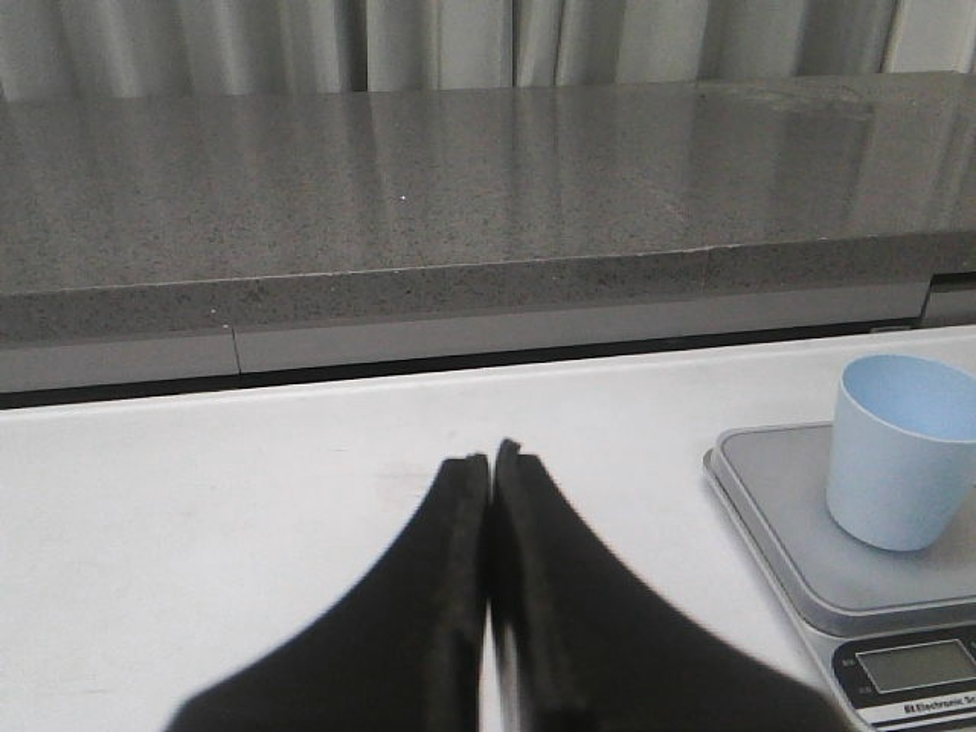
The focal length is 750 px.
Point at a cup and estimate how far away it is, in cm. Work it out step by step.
Location: (903, 443)
Edges: (894, 550), (913, 357)
Size in pixels = sqrt((913 - 894)^2 + (550 - 357)^2) = 194 px
True size: about 10.0 cm
Depth = focal length * true size / size in pixels = 750 * 10.0 / 194 = 38.7 cm
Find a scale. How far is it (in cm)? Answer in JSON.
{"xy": [882, 618], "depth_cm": 36.1}
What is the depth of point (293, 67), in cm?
108.9
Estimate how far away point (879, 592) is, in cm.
36.9
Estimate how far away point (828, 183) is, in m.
0.72
